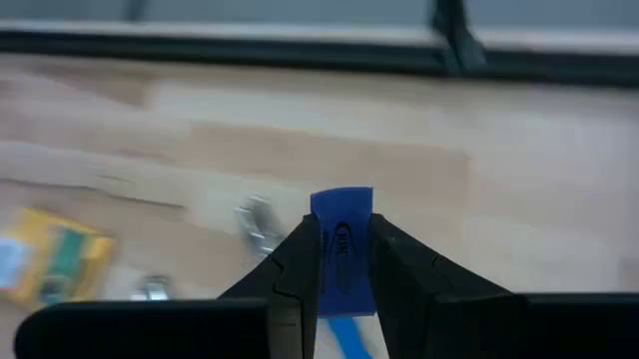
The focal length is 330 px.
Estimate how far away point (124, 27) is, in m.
0.336
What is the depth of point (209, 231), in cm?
26.0
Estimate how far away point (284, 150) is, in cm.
26.2
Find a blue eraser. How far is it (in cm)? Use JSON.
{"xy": [340, 204], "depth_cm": 10.4}
